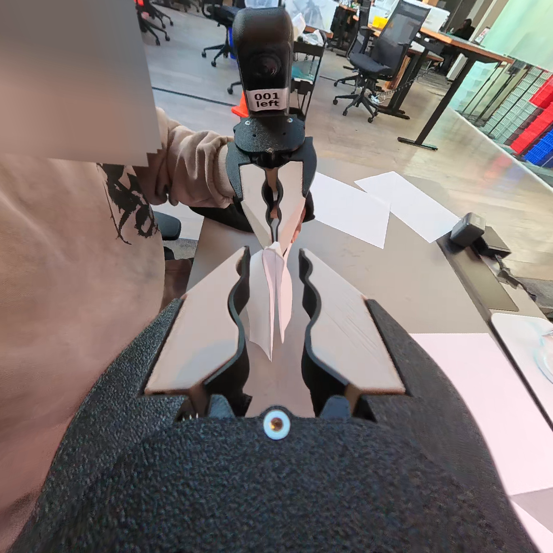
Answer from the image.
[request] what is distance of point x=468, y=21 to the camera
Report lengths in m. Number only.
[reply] 4.341
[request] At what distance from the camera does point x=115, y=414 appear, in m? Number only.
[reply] 0.057
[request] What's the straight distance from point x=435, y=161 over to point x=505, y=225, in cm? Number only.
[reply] 113.7
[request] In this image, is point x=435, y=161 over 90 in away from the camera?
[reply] yes
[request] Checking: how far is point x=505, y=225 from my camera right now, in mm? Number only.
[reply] 2202
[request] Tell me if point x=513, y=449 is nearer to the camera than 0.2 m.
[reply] no
